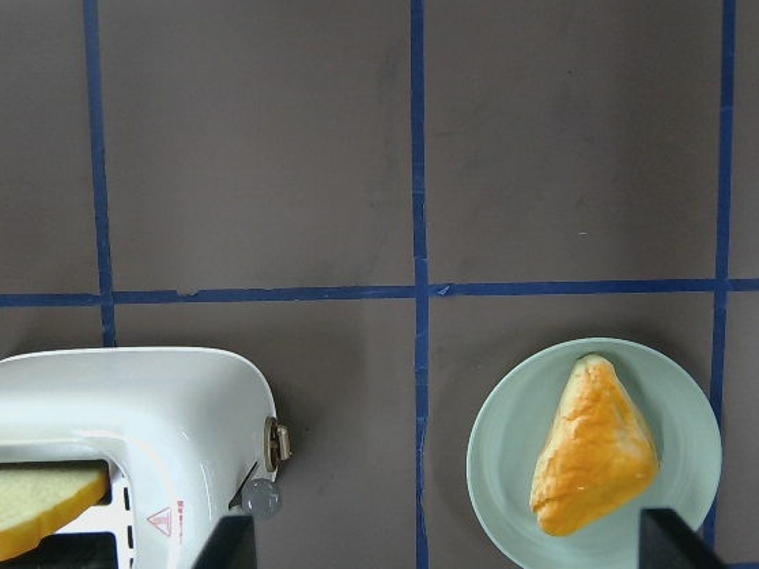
Taken left-right from the claw, the lever near x=261, y=498 is located 9.0 cm left.
From where the picture was taken, the lever near x=261, y=498 is about 36.4 cm away.
